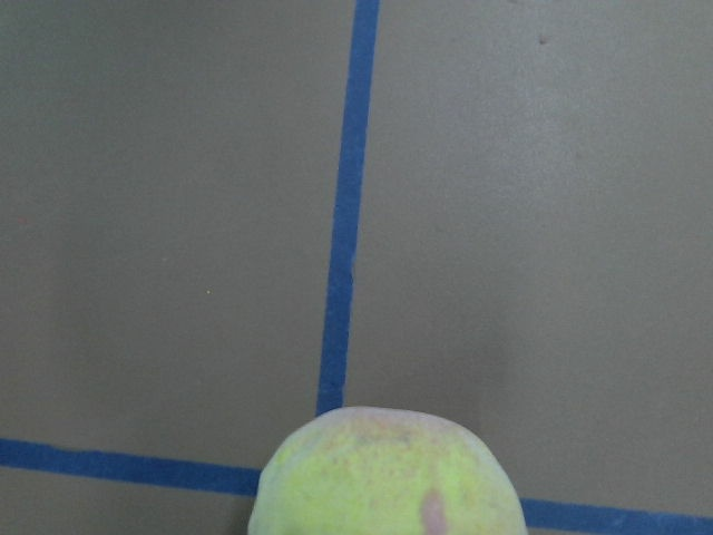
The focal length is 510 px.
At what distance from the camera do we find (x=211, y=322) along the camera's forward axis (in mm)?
198

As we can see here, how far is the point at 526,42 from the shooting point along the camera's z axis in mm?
213

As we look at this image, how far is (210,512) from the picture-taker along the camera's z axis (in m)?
0.189

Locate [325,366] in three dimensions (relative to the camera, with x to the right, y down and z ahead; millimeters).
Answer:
(-12, 38, 196)

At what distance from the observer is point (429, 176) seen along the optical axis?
206 millimetres

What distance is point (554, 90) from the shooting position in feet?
0.691

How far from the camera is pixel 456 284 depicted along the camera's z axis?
0.657ft

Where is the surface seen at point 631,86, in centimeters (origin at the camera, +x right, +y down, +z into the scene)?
(11.3, -7.4, 21.1)

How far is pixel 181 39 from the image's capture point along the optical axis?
0.702ft

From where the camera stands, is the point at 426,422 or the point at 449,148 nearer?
the point at 426,422

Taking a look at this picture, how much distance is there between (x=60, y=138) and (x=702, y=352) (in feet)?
0.876

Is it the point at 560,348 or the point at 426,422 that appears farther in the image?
the point at 560,348

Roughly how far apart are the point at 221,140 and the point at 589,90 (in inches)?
5.98

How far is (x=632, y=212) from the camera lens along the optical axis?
0.668ft

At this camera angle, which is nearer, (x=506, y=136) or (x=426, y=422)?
(x=426, y=422)

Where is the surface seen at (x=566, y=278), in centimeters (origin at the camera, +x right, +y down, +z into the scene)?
(8.2, 0.5, 20.0)

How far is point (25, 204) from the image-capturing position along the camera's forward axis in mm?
205

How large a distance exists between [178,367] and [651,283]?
0.185 meters

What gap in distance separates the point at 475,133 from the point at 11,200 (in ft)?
0.617

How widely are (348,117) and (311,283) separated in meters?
0.069

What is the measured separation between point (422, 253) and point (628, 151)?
0.307 feet
